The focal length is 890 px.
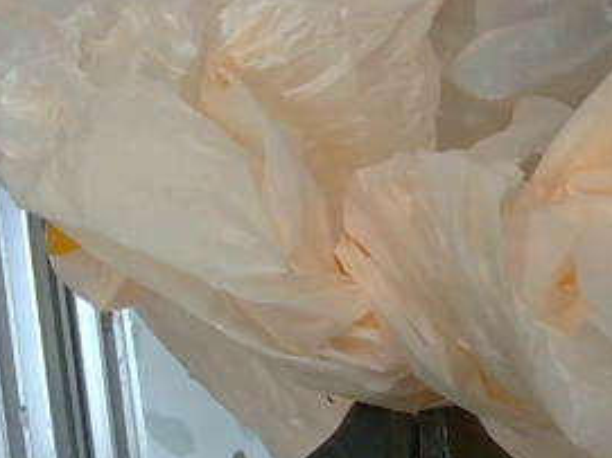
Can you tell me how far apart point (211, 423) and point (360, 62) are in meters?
0.191

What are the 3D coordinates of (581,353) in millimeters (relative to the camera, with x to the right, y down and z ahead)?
(31, 14, 97)

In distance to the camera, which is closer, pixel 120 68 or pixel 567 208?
pixel 567 208

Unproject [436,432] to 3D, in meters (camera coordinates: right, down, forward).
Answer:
(0.017, 0.026, 0.110)

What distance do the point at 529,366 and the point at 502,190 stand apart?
21 millimetres

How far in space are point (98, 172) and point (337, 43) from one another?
0.058 metres

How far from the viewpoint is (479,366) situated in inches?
4.23

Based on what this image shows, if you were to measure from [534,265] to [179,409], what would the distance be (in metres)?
0.245

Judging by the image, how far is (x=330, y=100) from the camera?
161 millimetres

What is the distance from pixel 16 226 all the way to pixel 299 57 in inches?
8.14

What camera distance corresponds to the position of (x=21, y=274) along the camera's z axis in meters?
0.338

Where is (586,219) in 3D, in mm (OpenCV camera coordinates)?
(32, -1, 100)

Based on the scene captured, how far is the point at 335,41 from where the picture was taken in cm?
16.5

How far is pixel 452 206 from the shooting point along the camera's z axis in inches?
4.12

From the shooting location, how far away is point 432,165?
0.356 feet

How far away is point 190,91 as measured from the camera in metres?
0.151

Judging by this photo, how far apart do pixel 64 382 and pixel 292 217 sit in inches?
9.49

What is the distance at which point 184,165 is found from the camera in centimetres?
12.5

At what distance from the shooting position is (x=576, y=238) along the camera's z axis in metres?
0.099
